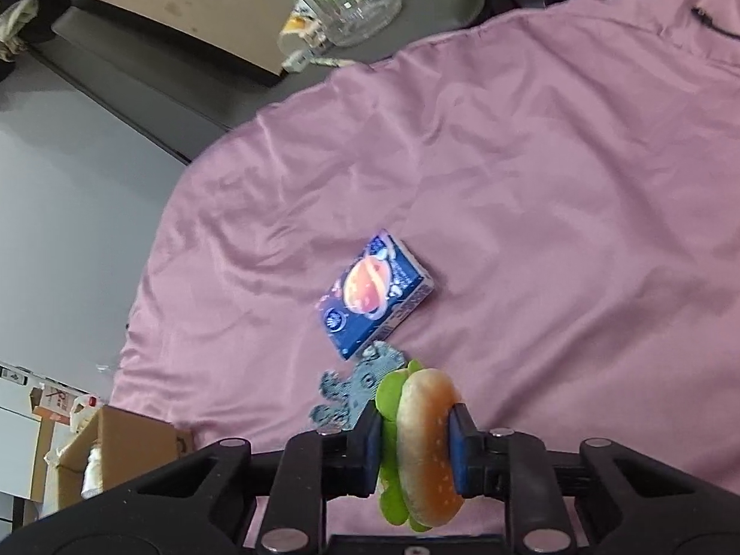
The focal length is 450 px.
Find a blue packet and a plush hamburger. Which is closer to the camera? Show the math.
Blue packet: pixel (386, 281), depth ≈ 26.5 cm
Plush hamburger: pixel (416, 400), depth ≈ 12.3 cm
Depths: 12.3 < 26.5
Answer: plush hamburger
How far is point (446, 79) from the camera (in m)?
0.328
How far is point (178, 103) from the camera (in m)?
0.589
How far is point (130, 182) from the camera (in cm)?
133.7
